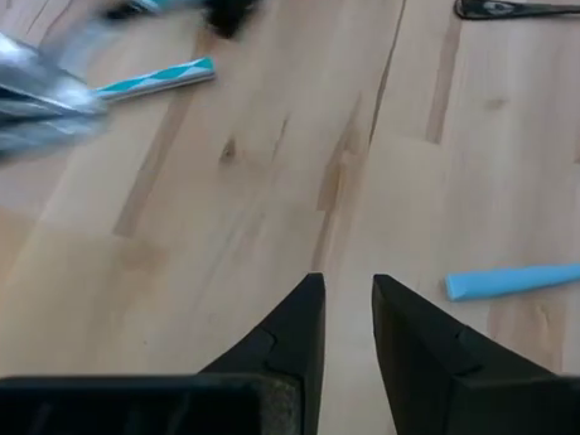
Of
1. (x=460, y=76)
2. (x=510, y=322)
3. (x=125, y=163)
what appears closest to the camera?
(x=510, y=322)

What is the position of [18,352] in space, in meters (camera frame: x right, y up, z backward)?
(-0.141, -0.070, -0.218)

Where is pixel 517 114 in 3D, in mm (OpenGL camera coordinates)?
(152, 69, -264)

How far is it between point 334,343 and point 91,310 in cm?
13.2

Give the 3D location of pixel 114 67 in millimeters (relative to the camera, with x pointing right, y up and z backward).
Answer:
(-116, 99, -276)

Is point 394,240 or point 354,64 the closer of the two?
point 394,240

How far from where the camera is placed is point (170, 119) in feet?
0.863

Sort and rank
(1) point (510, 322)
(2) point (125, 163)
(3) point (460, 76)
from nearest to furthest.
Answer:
(1) point (510, 322) → (2) point (125, 163) → (3) point (460, 76)

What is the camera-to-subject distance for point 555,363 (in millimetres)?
212

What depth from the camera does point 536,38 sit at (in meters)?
0.284

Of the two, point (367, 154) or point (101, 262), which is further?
point (367, 154)

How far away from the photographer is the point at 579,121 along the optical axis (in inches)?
10.31

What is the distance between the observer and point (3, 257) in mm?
234

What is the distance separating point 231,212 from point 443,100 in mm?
158

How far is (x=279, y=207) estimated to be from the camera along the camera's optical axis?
243mm

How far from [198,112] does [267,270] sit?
112 mm

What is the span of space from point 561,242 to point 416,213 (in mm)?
89

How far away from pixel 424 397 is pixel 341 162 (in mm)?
197

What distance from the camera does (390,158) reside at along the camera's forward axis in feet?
0.832

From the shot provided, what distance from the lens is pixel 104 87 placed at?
259mm

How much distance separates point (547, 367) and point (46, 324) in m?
0.271

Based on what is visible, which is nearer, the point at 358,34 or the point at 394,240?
the point at 394,240

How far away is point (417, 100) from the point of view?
26.7cm
